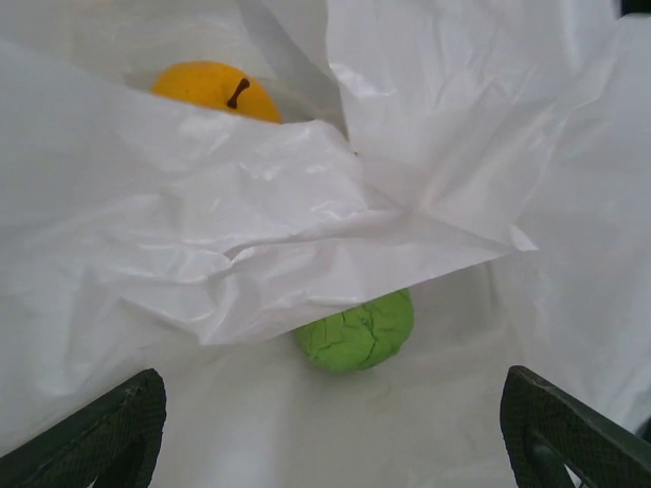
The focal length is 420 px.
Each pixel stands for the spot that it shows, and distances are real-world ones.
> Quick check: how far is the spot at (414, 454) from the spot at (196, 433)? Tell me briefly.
Just about 137 mm.
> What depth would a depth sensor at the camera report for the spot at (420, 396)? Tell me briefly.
Around 279 mm.
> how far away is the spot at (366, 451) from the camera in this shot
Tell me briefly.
Estimated at 249 mm.
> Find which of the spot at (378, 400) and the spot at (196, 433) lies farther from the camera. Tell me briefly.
The spot at (378, 400) is the more distant one.
